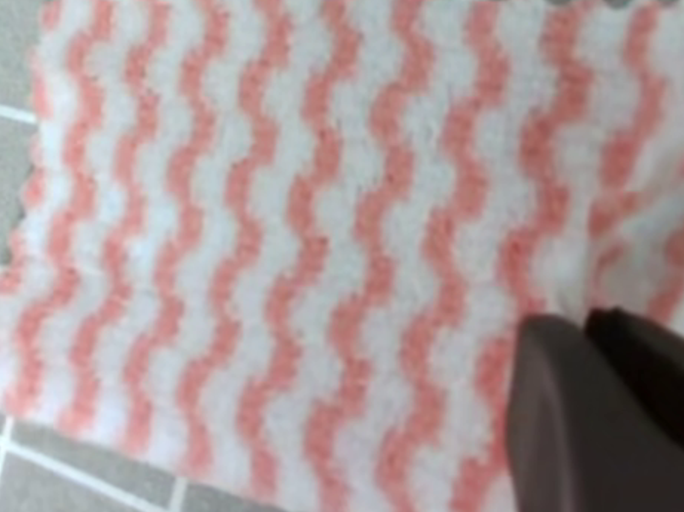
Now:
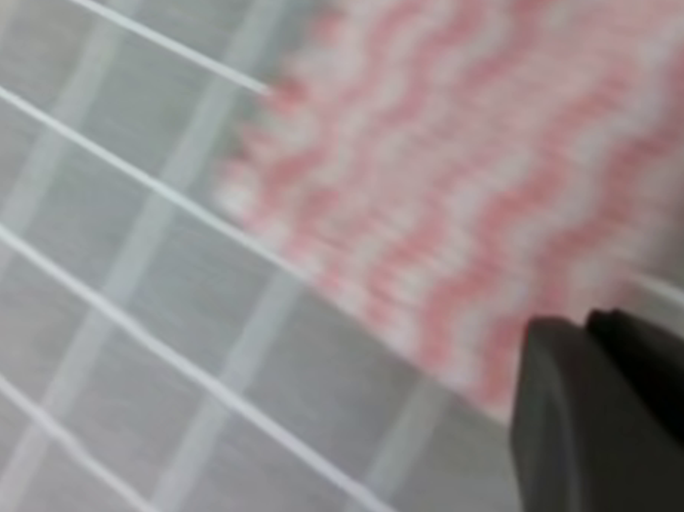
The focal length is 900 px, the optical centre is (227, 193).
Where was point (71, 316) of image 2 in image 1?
out of view
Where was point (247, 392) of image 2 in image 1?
out of view
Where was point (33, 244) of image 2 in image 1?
out of view
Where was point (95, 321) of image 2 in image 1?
out of view
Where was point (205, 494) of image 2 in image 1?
out of view
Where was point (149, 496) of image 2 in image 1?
out of view
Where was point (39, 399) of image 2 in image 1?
out of view
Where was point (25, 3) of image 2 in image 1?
out of view
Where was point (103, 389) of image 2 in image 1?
out of view
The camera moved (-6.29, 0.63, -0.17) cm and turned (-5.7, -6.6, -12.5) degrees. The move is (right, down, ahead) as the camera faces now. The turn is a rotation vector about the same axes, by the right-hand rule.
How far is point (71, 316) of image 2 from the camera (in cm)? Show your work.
Match in image 1: out of view, so can't triangulate
Estimated depth: about 33.7 cm
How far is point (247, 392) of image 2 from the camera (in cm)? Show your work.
Match in image 1: out of view, so can't triangulate
Estimated depth: about 29.4 cm
